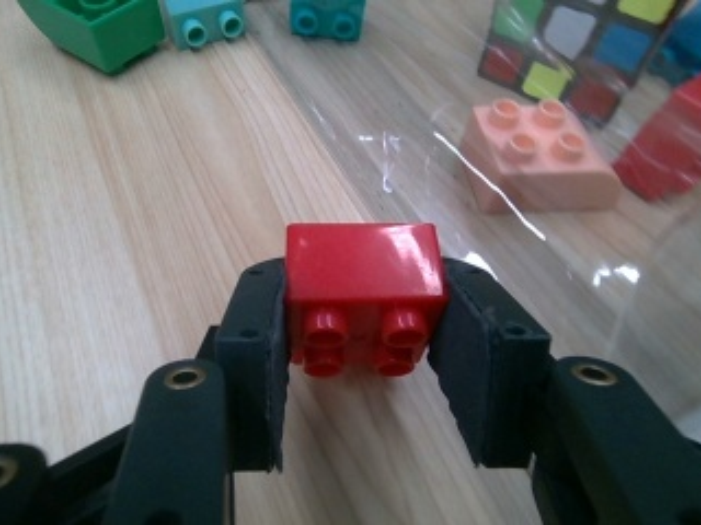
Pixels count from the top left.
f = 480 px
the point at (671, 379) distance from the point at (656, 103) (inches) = 4.8
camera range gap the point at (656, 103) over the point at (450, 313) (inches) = 4.6
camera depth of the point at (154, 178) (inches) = 6.2
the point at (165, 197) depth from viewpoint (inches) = 6.1
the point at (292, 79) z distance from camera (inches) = 7.6
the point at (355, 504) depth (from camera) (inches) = 4.4
